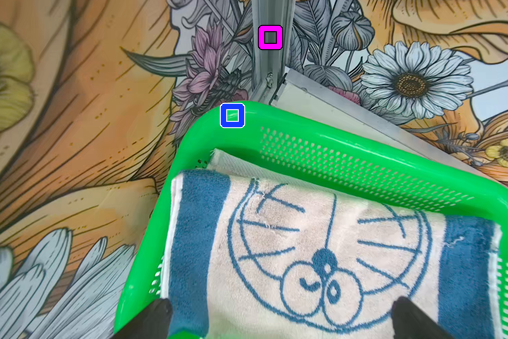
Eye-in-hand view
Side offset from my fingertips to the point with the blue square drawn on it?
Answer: 1.9 inches left.
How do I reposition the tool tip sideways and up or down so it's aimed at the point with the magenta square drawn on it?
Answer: 0.4 inches left, 4.3 inches up.
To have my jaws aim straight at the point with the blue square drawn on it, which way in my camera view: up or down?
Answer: Up.
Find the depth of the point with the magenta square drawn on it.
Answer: 11.8 inches.
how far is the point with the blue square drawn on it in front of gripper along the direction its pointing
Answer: 7.0 inches.
